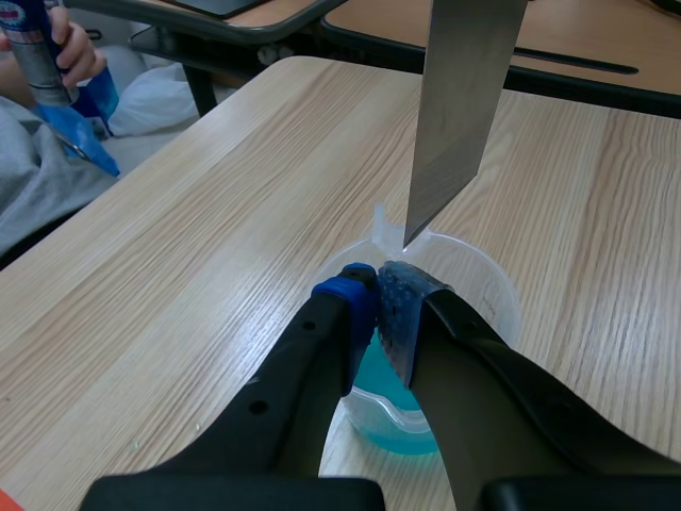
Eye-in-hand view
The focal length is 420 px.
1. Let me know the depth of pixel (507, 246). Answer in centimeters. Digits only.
31.7
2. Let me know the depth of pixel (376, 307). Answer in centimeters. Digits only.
12.6
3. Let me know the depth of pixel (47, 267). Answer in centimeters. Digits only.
33.5
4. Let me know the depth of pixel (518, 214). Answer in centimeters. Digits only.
33.7
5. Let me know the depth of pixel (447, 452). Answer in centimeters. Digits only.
9.5
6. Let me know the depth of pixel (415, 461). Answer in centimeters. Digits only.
22.3
